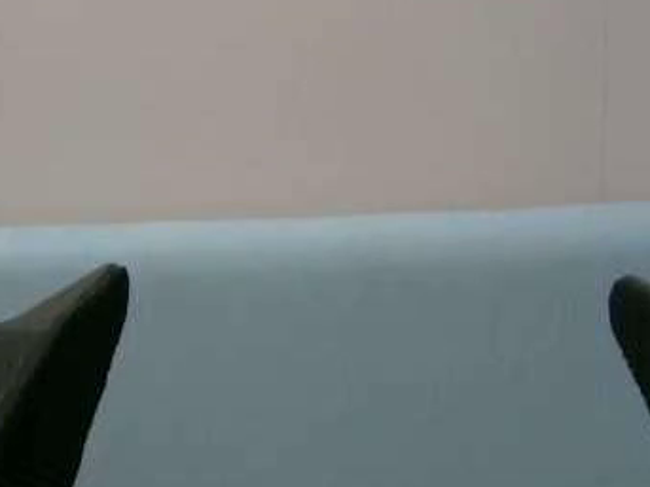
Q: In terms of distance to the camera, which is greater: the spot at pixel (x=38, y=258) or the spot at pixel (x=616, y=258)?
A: the spot at pixel (x=38, y=258)
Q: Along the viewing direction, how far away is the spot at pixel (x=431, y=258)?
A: approx. 402 millimetres
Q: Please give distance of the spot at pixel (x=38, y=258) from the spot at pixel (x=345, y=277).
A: approx. 242 millimetres
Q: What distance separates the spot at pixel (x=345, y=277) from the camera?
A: approx. 414 millimetres
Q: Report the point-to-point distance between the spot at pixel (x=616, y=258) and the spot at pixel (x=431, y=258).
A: approx. 114 millimetres
